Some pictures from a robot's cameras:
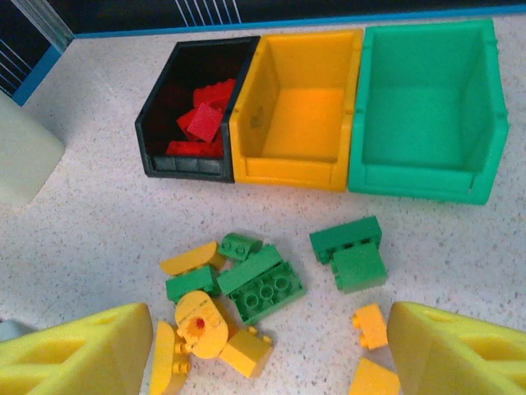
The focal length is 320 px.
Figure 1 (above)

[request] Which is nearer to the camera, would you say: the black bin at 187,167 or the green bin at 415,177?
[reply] The green bin is closer.
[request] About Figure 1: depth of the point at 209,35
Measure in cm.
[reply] Depth: 55.7 cm.
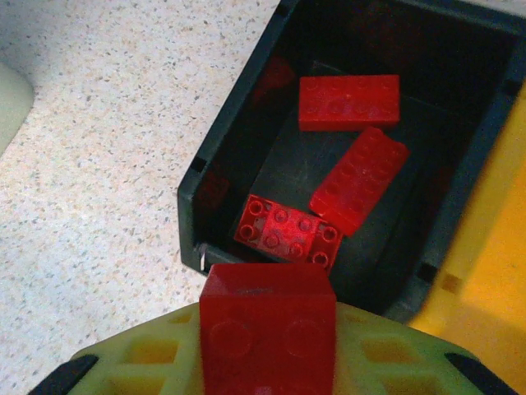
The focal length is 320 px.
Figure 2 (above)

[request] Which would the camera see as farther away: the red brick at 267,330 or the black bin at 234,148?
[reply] The black bin is further away.
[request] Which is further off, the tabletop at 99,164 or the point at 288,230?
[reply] The tabletop at 99,164 is deeper.
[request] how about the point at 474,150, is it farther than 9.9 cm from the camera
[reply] yes
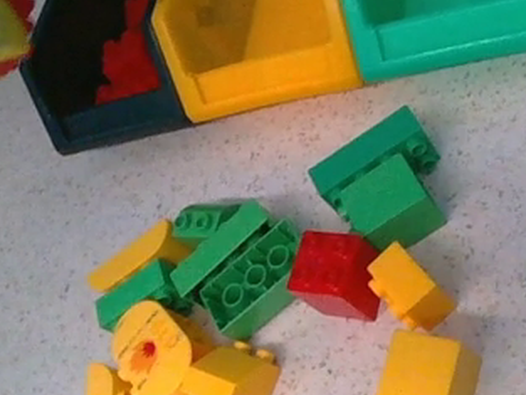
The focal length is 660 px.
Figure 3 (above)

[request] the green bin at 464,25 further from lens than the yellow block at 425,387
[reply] yes
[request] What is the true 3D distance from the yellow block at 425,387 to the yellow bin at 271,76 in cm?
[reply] Roughly 20.7 cm.
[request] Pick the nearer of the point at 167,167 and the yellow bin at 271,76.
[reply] I'd say the yellow bin at 271,76.
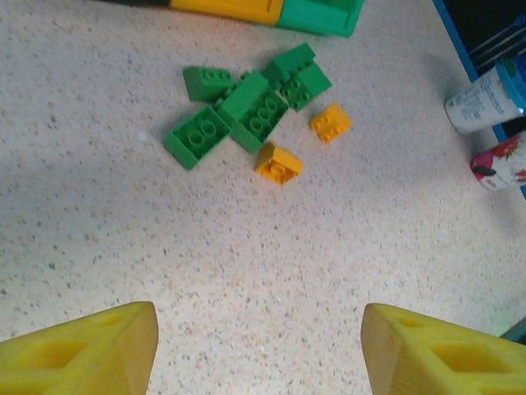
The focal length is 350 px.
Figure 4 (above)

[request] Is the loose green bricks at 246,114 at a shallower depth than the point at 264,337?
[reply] no
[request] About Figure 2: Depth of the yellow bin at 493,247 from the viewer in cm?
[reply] Estimated at 19.8 cm.
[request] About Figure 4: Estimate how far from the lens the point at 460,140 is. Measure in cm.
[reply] Somewhere near 56.4 cm.
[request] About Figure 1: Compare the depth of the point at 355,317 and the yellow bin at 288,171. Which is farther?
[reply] My answer is the yellow bin at 288,171.
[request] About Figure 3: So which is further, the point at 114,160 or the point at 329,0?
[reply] Probably the point at 114,160.
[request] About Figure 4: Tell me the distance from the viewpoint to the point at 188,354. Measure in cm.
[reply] About 24.1 cm from the camera.
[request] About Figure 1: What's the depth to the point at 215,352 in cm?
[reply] Estimated at 27.3 cm.
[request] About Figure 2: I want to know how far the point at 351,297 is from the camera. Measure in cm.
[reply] Looks like 20.4 cm.
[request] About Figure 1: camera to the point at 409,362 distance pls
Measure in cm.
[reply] Somewhere near 8.1 cm.
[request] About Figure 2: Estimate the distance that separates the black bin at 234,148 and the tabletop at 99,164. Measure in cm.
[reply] approx 14.1 cm
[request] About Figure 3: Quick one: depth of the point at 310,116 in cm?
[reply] Around 41.7 cm.
